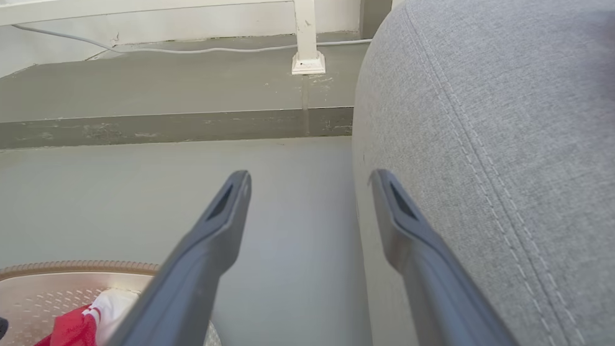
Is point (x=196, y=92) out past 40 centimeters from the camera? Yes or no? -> yes
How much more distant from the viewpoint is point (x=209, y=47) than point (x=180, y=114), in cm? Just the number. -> 16.7
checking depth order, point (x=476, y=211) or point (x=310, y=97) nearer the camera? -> point (x=476, y=211)
